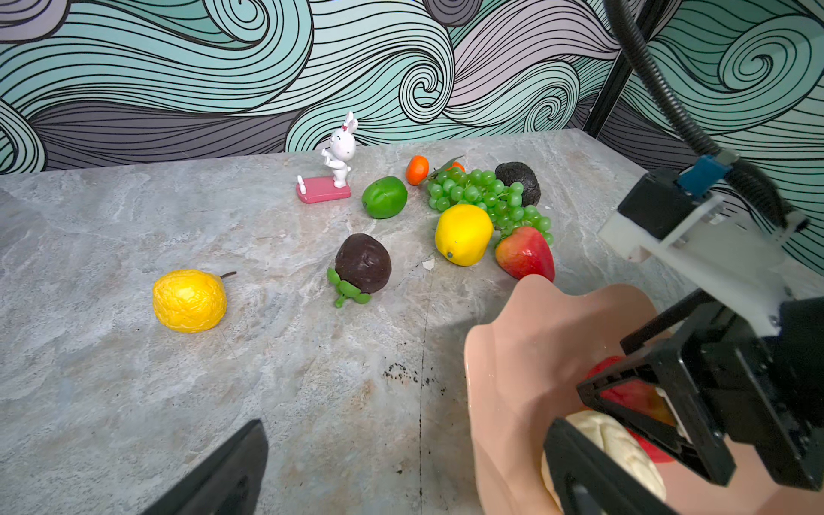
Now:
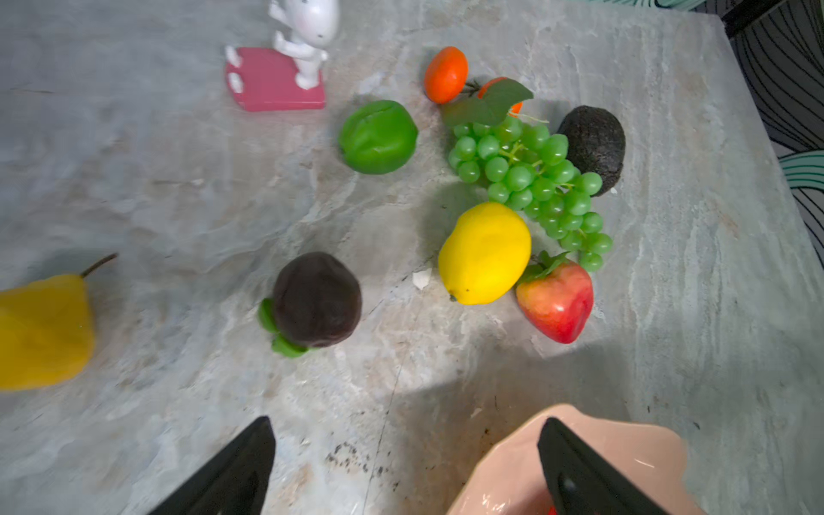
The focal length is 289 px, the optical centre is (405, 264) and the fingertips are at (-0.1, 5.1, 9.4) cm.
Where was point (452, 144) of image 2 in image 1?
[429, 197]
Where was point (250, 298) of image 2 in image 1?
[317, 285]
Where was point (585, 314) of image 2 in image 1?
[549, 256]
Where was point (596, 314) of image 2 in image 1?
[566, 270]
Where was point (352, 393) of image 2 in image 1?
[395, 331]
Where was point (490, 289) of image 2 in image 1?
[472, 242]
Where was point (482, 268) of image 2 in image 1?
[461, 229]
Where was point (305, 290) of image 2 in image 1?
[356, 251]
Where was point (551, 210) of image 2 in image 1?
[500, 210]
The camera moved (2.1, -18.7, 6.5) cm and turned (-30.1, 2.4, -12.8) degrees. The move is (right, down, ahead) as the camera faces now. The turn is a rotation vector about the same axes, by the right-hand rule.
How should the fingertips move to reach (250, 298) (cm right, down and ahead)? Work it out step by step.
In image 1: (317, 285)
Lens distortion: small
With the camera's turn undone = (317, 285) rotated by (30.1, -2.4, 12.8) degrees = (307, 98)
Parallax in y = 98 - 298 = -200 px
Pixels from centre = 98 - 264 = -166 px
Depth = (focal length · move down - pixels from centre · move ahead) / parallax = (289 · (-18.7) - (-166) · 6.5) / (-200) = (-5404.3 - (-1079)) / (-200) = -4325.3 / (-200) = 21.6 cm
Right of the camera ≈ -11.6 cm
Down from the camera ≈ 2.3 cm
From the fingertips = (right, down, depth) - fingertips = (-11.6, 2.3, 21.6) - (-0.1, 5.1, 9.4) = (-11.5, -2.8, 12.2) cm
Between the fingers? no
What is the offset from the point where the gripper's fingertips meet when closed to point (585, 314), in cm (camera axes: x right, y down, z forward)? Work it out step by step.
In image 1: (549, 256)
Lens distortion: small
With the camera's turn undone = (549, 256) rotated by (30.1, -2.4, 12.8) degrees = (569, 127)
Parallax in y = 127 - 314 = -187 px
Pixels from centre = 127 - 264 = -137 px
Depth = (focal length · move down - pixels from centre · move ahead) / parallax = (289 · (-18.7) - (-137) · 6.5) / (-187) = (-5404.3 - (-890.5)) / (-187) = -4513.8 / (-187) = 24.1 cm
Right of the camera ≈ 15.0 cm
Down from the camera ≈ 3.9 cm
From the fingertips = (right, down, depth) - fingertips = (15.0, 3.9, 24.1) - (-0.1, 5.1, 9.4) = (15.1, -1.2, 14.7) cm
Between the fingers? no
